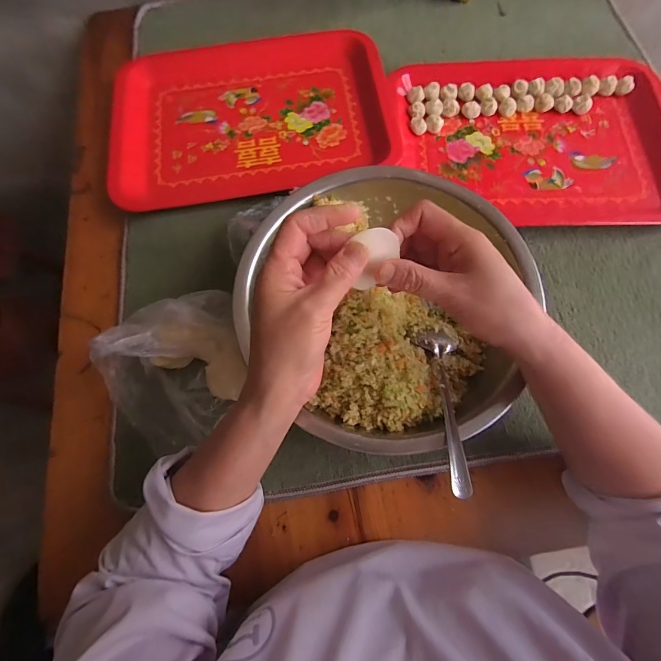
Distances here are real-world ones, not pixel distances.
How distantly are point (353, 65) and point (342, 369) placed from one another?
1.511 feet

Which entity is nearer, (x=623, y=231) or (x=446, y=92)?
(x=623, y=231)

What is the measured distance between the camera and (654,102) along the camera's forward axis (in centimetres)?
45.4

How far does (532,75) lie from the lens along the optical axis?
479mm

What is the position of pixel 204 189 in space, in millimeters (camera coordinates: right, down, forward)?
(-164, -184, 459)

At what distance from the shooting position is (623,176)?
1.454 feet

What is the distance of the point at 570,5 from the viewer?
1.739ft

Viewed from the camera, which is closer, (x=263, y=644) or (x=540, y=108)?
(x=263, y=644)

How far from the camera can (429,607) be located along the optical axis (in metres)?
0.248

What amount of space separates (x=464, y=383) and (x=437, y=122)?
0.357m

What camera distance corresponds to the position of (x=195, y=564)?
0.866 feet

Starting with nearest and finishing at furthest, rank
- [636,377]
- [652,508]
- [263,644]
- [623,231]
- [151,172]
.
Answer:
[263,644] → [652,508] → [636,377] → [623,231] → [151,172]

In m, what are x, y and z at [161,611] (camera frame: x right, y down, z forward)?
(-0.108, 0.180, 0.229)

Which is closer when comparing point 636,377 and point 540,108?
point 636,377

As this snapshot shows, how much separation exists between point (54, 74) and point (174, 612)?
896 mm

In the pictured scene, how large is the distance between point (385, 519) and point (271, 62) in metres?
0.624

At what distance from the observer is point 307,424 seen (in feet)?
0.972

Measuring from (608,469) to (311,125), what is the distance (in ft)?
1.678

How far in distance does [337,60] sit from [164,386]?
51.1cm

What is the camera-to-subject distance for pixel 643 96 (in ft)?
1.527

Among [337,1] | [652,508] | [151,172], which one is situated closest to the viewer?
[652,508]

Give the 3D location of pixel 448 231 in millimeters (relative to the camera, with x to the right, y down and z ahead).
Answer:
(80, -68, 236)

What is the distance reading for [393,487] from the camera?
1.152 ft
